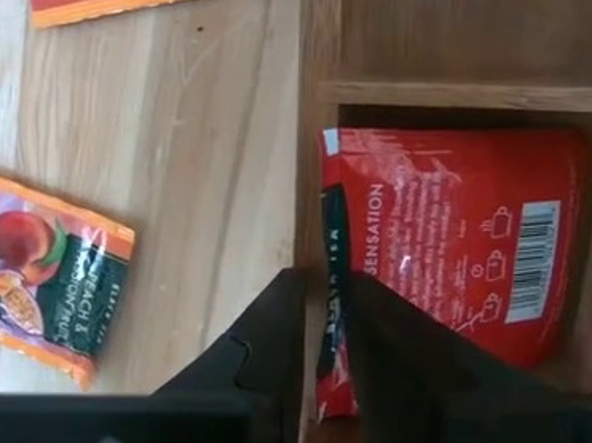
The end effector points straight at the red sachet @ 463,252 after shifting 3.2 cm to the right and 0.4 cm up.
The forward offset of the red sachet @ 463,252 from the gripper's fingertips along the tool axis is 0.7 cm.
